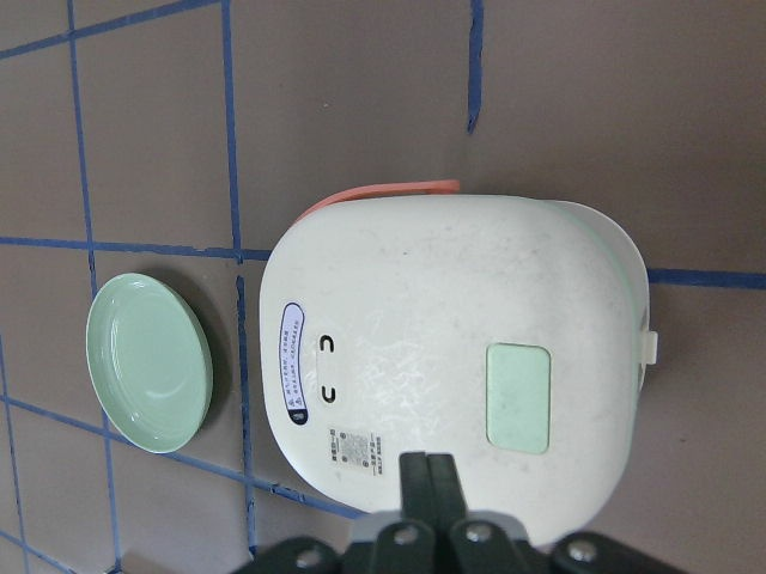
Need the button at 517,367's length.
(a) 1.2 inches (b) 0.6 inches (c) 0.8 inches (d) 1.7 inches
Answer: (d) 1.7 inches
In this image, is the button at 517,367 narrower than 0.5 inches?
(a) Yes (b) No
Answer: (b) No
